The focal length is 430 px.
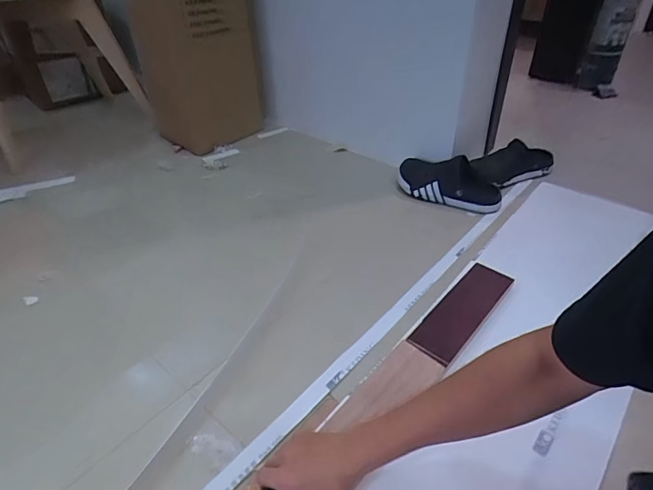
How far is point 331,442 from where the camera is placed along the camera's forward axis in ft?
1.540

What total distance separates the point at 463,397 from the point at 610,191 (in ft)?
5.153

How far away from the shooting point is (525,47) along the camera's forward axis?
1.830m

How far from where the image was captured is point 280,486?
486mm

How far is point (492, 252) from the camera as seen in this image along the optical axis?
0.917 m

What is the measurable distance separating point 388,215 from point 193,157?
2.135 feet

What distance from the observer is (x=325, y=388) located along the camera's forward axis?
68.0 cm

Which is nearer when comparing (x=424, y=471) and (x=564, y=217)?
(x=424, y=471)

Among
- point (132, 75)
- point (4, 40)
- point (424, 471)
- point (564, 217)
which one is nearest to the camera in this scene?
point (424, 471)

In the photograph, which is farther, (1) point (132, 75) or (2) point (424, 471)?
(1) point (132, 75)

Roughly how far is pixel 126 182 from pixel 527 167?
1.146m

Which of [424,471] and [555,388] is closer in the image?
[555,388]

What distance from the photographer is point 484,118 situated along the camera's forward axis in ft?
4.114

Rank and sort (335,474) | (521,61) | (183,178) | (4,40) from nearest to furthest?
(335,474) < (183,178) < (4,40) < (521,61)

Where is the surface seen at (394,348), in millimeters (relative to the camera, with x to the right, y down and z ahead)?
(114, 173, 719)

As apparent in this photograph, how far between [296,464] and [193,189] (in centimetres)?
98.2

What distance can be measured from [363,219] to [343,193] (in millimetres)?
361

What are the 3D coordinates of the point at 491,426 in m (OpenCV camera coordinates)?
(0.160, 0.176, 0.417)

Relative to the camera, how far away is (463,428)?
426 mm

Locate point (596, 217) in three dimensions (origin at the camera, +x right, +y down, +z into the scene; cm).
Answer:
(66.1, -6.8, 104.3)

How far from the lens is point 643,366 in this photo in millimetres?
302

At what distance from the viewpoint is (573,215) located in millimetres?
1047

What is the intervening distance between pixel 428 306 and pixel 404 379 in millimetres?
174
